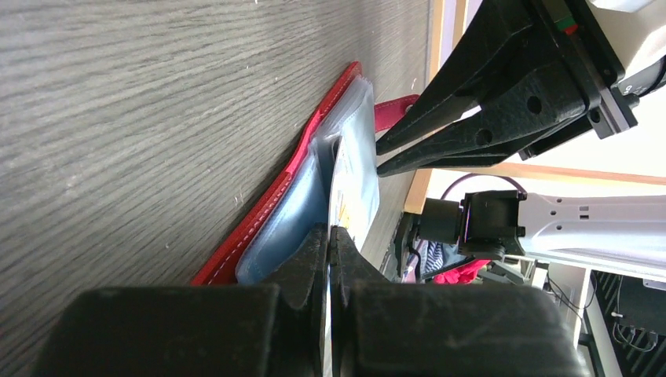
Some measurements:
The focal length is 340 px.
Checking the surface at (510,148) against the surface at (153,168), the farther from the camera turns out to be the surface at (510,148).
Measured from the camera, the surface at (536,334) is three centimetres away.
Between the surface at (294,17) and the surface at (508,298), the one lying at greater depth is the surface at (294,17).
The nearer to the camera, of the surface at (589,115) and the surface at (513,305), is the surface at (513,305).
